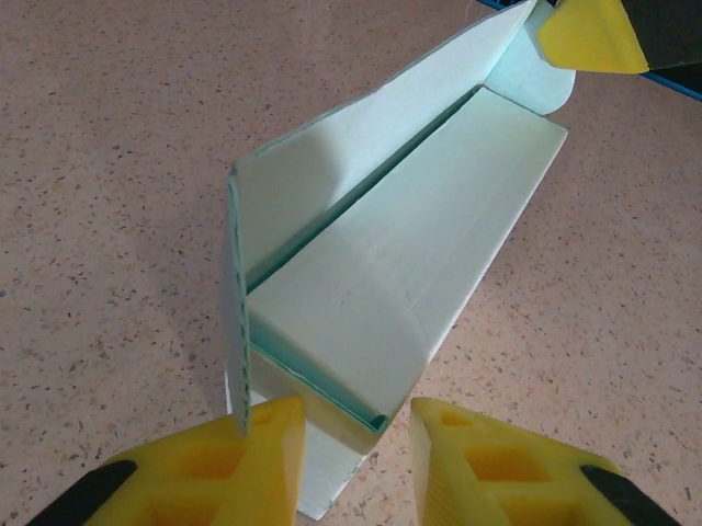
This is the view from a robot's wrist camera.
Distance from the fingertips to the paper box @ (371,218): 50 mm.
